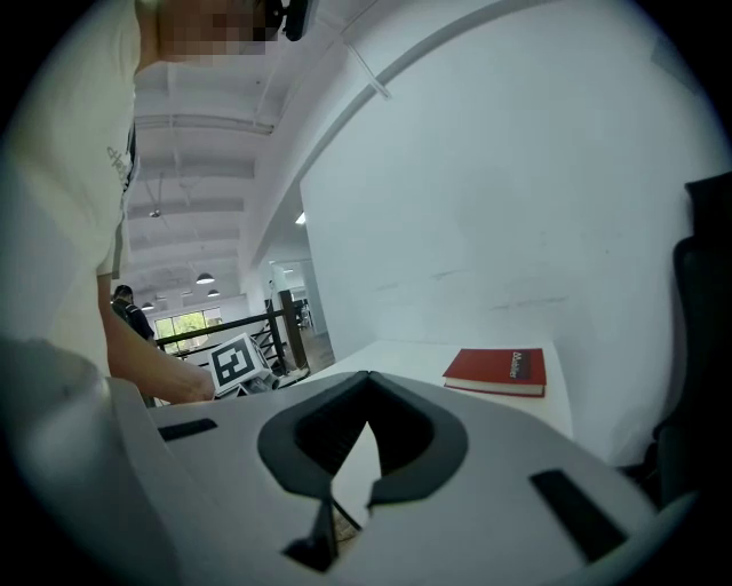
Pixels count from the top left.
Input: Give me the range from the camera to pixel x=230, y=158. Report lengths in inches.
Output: 74.4 inches
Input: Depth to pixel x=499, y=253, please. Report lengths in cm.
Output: 46.7 centimetres
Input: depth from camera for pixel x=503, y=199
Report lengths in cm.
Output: 42.0 centimetres
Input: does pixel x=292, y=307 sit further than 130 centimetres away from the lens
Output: yes
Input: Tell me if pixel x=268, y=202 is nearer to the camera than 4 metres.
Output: yes
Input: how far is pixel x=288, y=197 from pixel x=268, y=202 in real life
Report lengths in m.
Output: 0.595 metres
